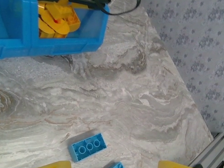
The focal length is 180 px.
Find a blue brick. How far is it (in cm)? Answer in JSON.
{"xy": [87, 147], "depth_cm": 33.0}
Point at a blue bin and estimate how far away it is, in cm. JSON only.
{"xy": [32, 48], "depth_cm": 30.2}
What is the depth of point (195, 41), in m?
0.633
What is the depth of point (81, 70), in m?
0.400
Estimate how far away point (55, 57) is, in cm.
37.7
